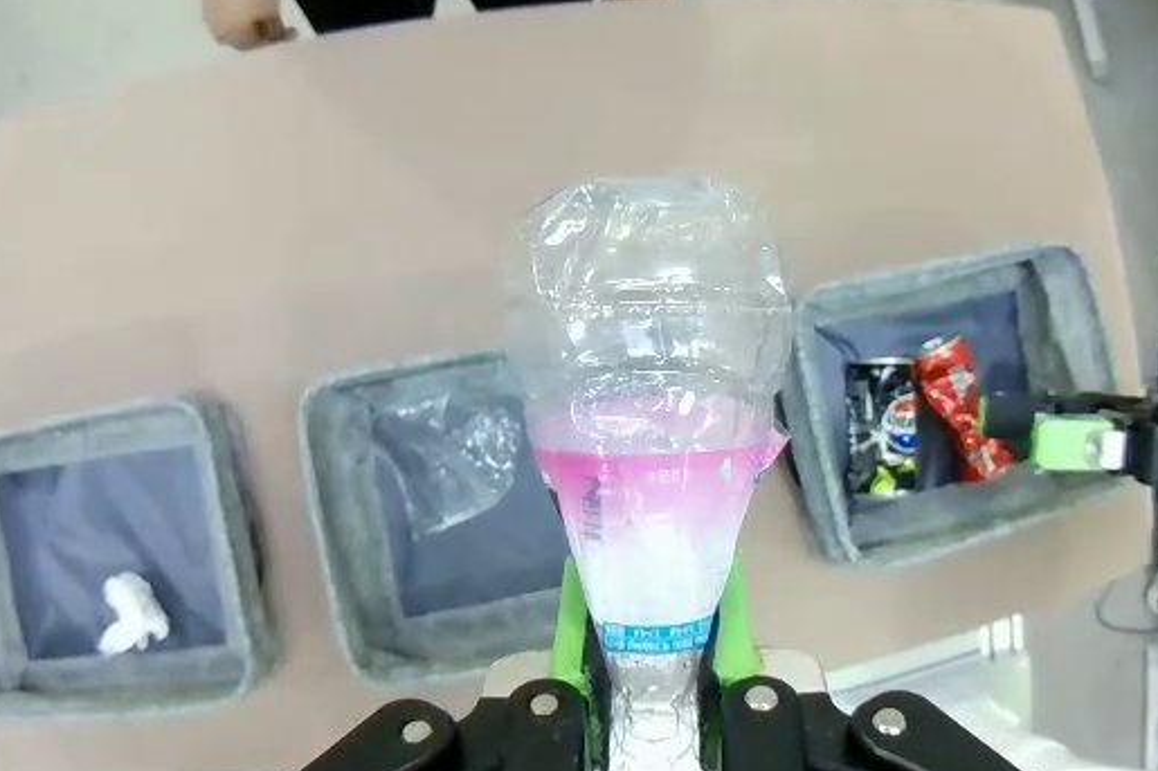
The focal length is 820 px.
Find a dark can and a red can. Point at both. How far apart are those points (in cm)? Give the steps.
Dark can: at (880, 383), depth ≈ 62.7 cm
Red can: at (945, 374), depth ≈ 63.3 cm
Gap in the image plane ≈ 6.1 cm
Depth gap = 63.3 - 62.7 = 0.6 cm
Straight-line distance = √(gap in the image plane² + depth gap²) = √(6.1² + 0.6²) = 6.1 cm
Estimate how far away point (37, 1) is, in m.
1.387
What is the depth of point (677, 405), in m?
0.122
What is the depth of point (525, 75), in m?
0.637
